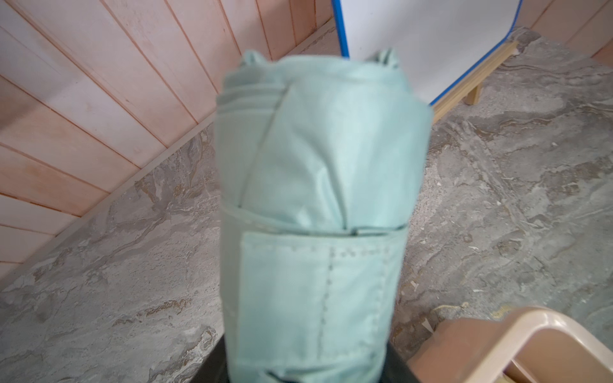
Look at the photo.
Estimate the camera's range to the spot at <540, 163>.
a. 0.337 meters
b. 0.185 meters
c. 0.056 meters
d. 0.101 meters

a

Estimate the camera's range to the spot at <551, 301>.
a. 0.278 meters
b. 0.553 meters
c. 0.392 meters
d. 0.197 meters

a

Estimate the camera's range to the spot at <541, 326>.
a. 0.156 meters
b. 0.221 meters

a

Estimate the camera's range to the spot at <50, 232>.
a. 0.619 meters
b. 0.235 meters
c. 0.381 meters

c

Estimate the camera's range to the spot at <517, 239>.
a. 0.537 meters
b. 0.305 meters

b

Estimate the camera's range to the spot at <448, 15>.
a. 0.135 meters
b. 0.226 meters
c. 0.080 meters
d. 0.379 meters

b

